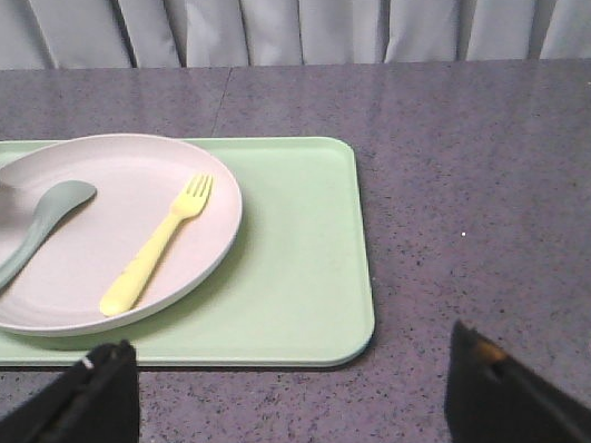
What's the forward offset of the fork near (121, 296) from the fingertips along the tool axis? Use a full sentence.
The fingertips would come level with the fork near (121, 296) after a forward move of 25.1 cm.

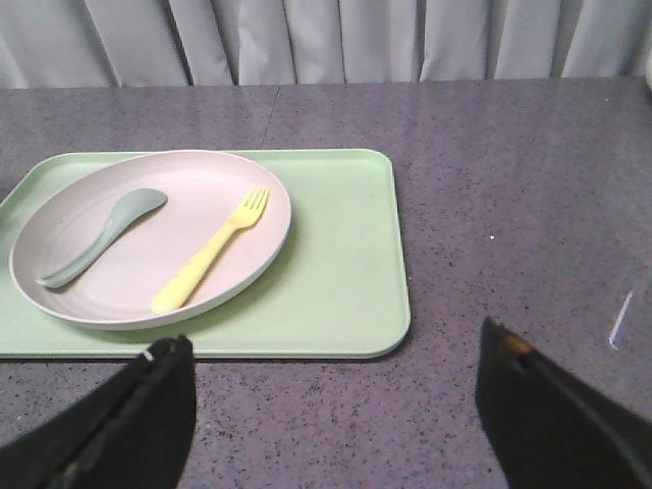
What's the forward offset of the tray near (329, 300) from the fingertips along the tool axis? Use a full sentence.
The fingertips would come level with the tray near (329, 300) after a forward move of 24.4 cm.

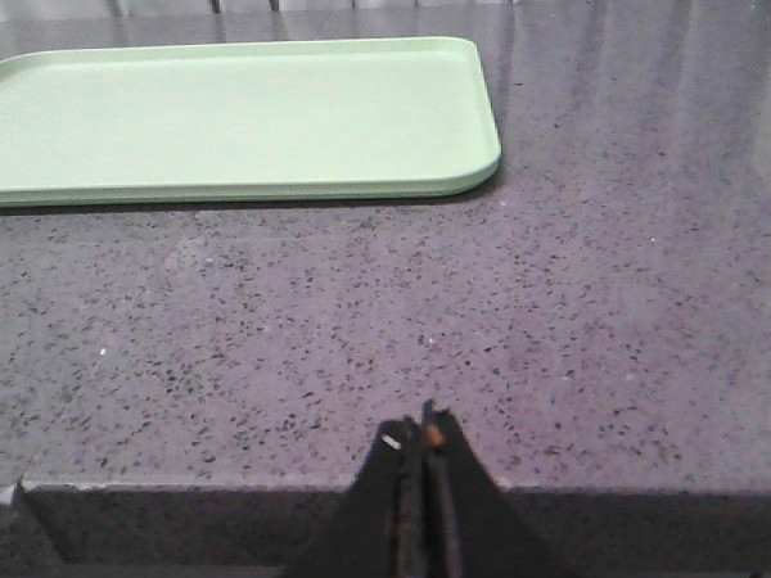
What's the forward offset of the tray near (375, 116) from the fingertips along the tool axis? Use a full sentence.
The fingertips would come level with the tray near (375, 116) after a forward move of 31.6 cm.

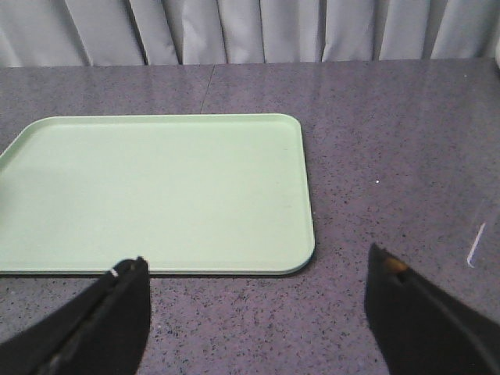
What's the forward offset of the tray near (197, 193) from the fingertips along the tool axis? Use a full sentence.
The fingertips would come level with the tray near (197, 193) after a forward move of 29.8 cm.

